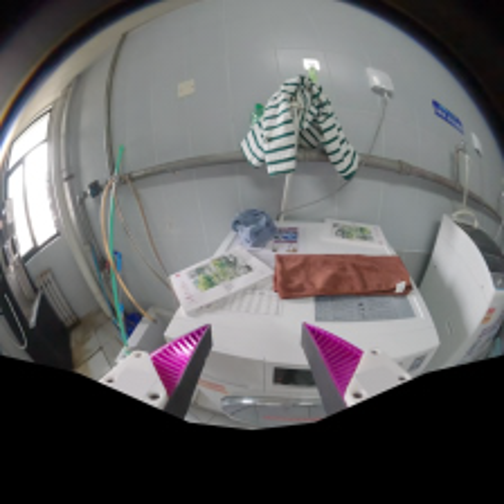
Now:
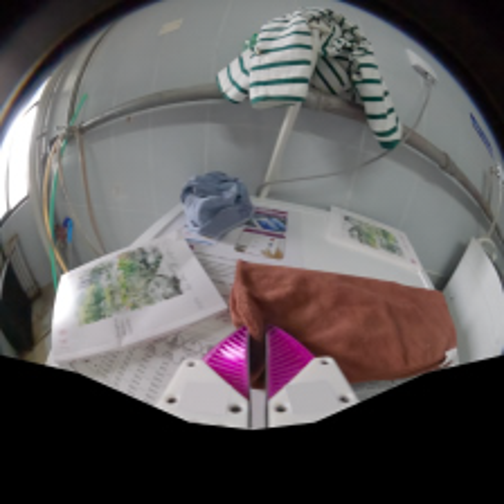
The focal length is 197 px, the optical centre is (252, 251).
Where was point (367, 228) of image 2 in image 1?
[349, 228]
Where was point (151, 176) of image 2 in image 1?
[201, 214]
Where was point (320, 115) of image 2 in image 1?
[308, 161]
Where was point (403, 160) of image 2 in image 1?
[370, 176]
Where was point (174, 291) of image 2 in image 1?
[248, 270]
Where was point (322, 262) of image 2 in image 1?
[318, 250]
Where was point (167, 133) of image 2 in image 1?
[210, 184]
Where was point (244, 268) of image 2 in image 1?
[279, 257]
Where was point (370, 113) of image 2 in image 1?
[333, 161]
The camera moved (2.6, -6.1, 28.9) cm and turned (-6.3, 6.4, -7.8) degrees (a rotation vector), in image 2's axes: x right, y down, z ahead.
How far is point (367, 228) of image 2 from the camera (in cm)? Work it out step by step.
Match in image 1: (349, 228)
Lens distortion: too large to triangulate
Depth by eye ~ 40.7 cm
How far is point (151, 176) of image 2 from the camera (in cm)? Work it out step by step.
Match in image 1: (201, 214)
Lens distortion: too large to triangulate
Depth by eye ~ 55.4 cm
